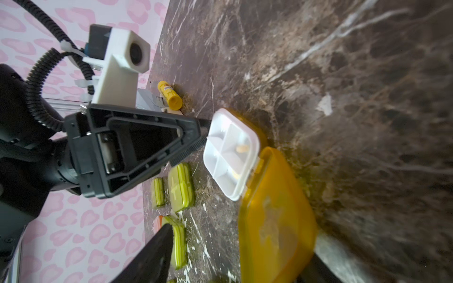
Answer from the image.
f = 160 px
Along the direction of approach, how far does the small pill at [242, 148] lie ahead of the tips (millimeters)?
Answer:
57 millimeters
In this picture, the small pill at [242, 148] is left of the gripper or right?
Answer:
right
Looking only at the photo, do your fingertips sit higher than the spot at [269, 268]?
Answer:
yes
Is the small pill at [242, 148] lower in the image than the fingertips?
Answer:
no
